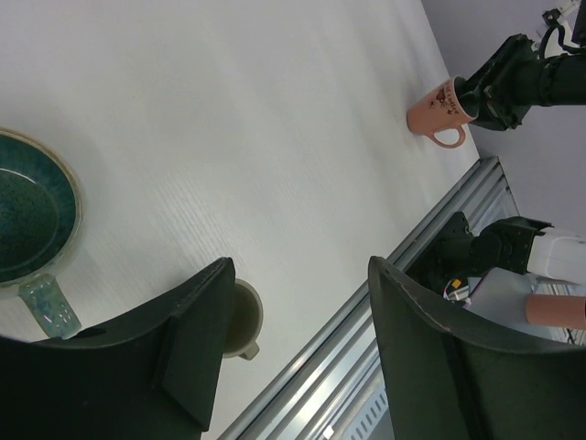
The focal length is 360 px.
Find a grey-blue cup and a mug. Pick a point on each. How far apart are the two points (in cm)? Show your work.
Grey-blue cup: at (41, 203), depth ≈ 26.6 cm
Mug: at (440, 112), depth ≈ 51.5 cm
Difference in the image plane ≈ 42.5 cm
Depth difference = 51.5 − 26.6 = 24.9 cm
Straight-line distance = √(difference in the image plane² + depth difference²) = √(42.5² + 24.9²) = 49.3 cm
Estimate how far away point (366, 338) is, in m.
0.472
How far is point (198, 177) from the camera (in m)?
0.352
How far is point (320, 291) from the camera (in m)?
0.433
